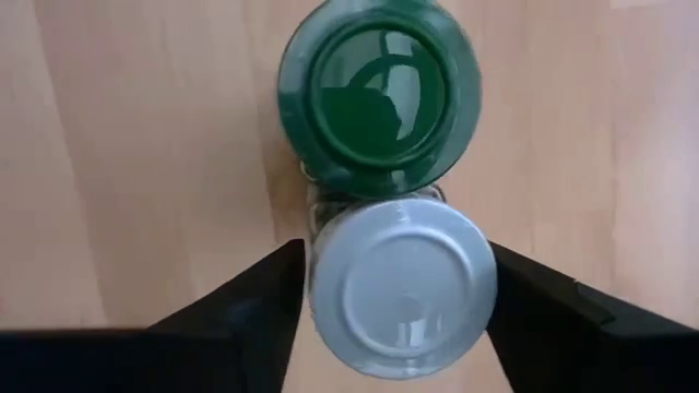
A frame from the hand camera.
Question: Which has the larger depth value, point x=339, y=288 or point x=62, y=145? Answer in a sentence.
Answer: Depth comparison of point x=339, y=288 and point x=62, y=145: the farther is point x=62, y=145.

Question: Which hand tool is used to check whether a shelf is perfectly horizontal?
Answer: A spirit level

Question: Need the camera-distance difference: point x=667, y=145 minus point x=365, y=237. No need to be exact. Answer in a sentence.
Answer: Relative to point x=365, y=237, point x=667, y=145 is further back by 5in.

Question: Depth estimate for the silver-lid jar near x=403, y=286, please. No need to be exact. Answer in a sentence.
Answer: Along the camera's viewing axis, the silver-lid jar near x=403, y=286 is 3in out.

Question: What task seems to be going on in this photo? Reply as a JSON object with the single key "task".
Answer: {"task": "gripping or releasing a lidded container"}

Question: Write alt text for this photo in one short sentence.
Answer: Seen from above, a dark gripper surrounds a pale-lidded container beside a green-lidded one on a wooden surface.

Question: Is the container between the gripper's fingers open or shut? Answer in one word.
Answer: Shut

